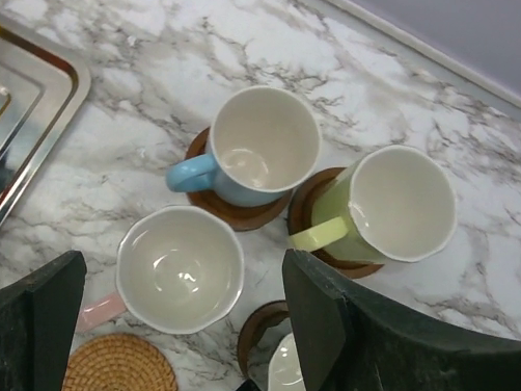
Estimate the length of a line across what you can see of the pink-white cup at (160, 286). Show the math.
Actual size ≈ 7.7 cm
Endpoints: (160, 331), (161, 210)
Size in the image = √((161 − 160)² + (331 − 210)²) = 121 px
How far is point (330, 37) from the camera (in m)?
0.450
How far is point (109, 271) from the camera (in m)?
0.373
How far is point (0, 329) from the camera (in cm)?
8.5
